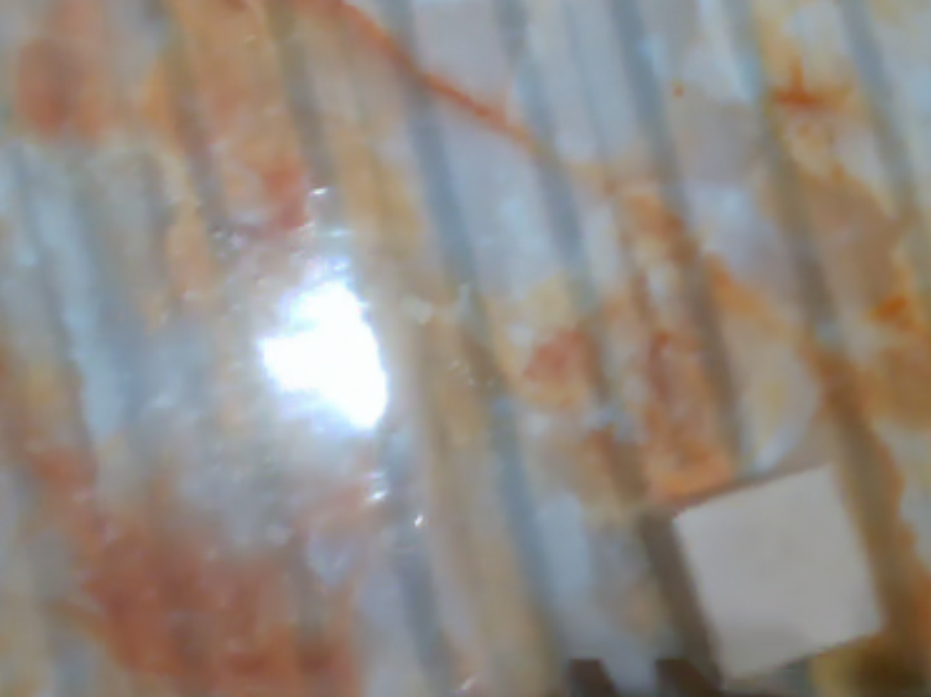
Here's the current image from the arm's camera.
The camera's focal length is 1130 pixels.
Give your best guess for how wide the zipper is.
zipper not found
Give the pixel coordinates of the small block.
<776, 564>
